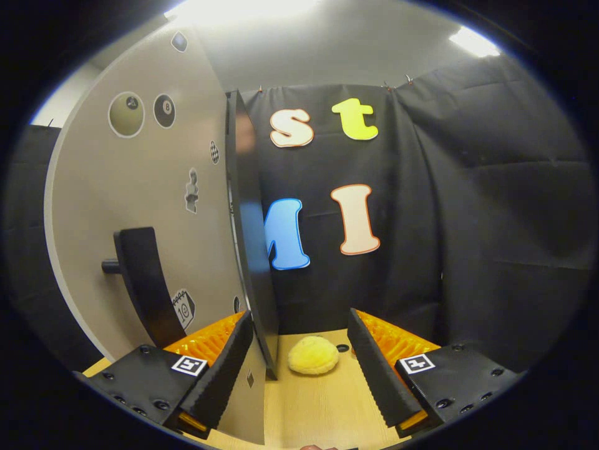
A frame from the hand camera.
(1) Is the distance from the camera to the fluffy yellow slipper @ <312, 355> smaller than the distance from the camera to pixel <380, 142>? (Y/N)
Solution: Y
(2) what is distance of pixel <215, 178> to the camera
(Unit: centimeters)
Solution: around 35.0 cm
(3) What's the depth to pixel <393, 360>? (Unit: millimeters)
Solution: around 70 mm
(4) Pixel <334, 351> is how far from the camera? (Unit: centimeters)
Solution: around 55.3 cm
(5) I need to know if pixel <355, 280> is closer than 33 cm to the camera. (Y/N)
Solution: N
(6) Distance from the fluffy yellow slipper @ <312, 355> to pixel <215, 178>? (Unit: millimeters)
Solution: around 632 mm
